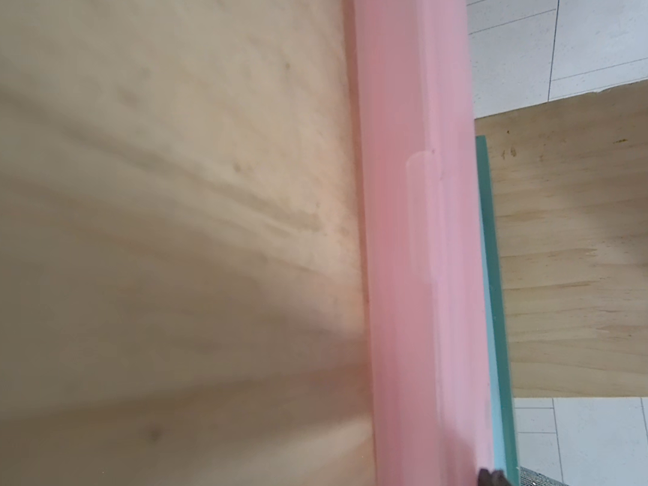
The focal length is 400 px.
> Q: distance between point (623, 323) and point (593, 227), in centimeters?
Measured in 3D, the distance from point (623, 323) to point (593, 227) is 6.3 centimeters.
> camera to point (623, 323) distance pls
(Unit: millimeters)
Seen from the camera, point (623, 323) lies at a depth of 241 millimeters.
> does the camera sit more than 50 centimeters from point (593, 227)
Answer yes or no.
no
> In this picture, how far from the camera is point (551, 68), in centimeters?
The distance between the lens and point (551, 68) is 48.3 centimeters.
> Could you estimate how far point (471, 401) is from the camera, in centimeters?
Point (471, 401) is at a depth of 9.5 centimeters.
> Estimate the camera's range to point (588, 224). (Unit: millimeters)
From the viewpoint of this photo, point (588, 224) is 263 millimeters away.
